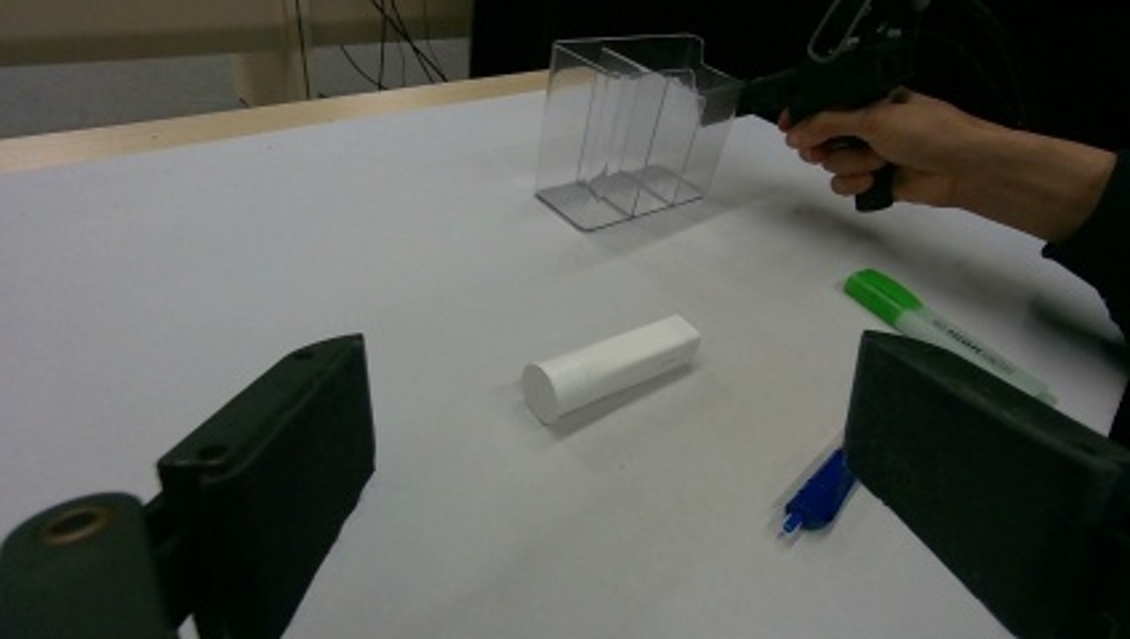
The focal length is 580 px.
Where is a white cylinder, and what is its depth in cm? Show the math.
Location: (571, 379)
Edge pixels: (604, 342), (620, 390)
Size in the image = √((620 - 604)² + (390 - 342)²) = 51 px
True size ≈ 2.2 cm
Depth = focal length · true size / size in the image = 580 · 2.2 / 51 = 25.0 cm
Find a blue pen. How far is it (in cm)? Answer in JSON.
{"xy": [814, 504], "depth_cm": 22.6}
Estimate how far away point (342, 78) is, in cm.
193.1
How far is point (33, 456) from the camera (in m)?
0.201
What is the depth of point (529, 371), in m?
0.246
